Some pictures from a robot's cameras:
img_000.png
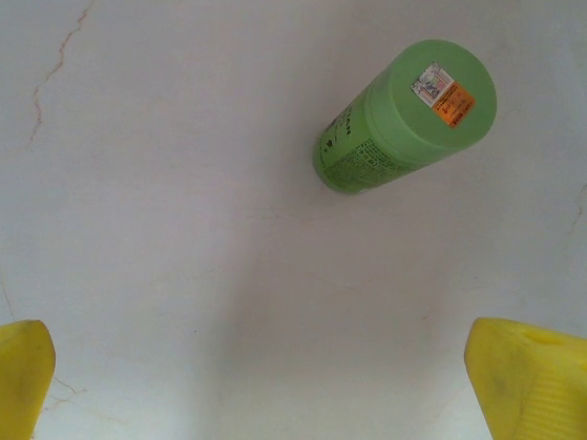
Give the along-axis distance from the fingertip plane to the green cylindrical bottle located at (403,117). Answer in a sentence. The axial distance from the jaws to the green cylindrical bottle located at (403,117) is 92 millimetres.
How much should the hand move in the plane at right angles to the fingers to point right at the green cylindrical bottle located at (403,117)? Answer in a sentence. Aligning the claw with the green cylindrical bottle located at (403,117) in the end effector's frame takes 59 millimetres to the right and 26 millimetres up.
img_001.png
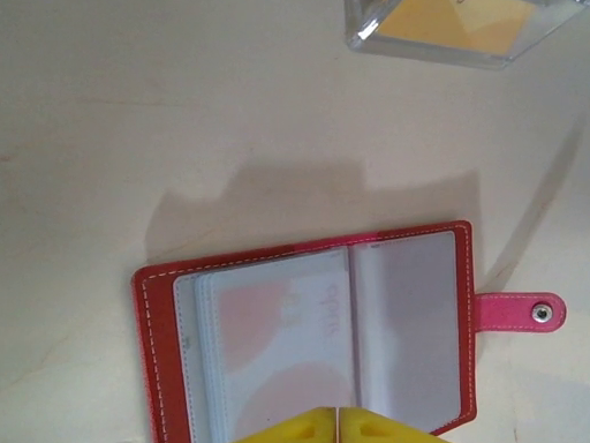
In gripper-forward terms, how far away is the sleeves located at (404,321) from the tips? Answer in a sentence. Counting only the direction the gripper points, the sleeves located at (404,321) are ahead of the jaw tips by 101 millimetres.
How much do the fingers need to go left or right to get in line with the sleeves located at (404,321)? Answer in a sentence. To be in line with the sleeves located at (404,321), the fingertips should slide 31 millimetres to the right.
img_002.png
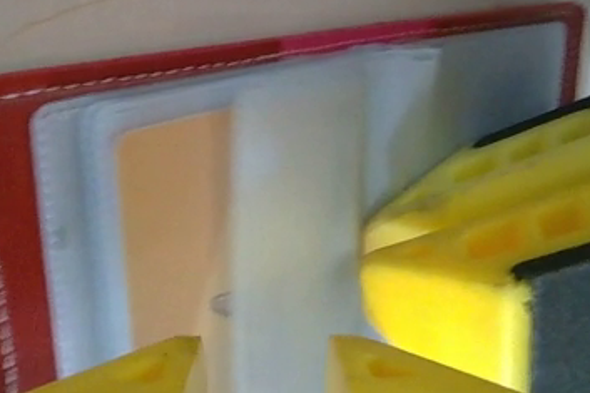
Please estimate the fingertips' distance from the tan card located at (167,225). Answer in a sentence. The straight-line distance between the gripper tips and the tan card located at (167,225) is 31 millimetres.
